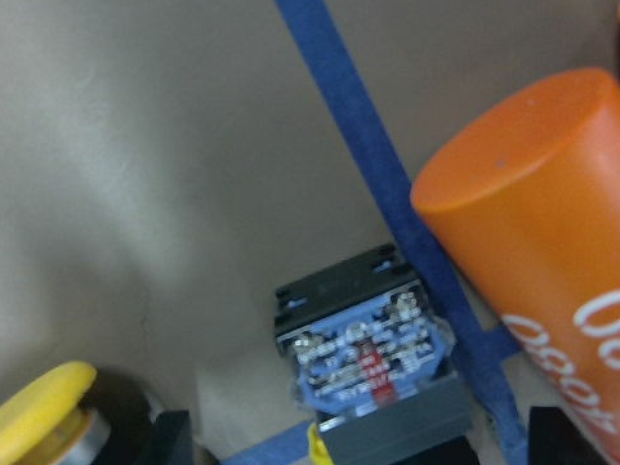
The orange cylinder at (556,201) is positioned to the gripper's right.
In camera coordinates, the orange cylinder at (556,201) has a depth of 10.5 cm.
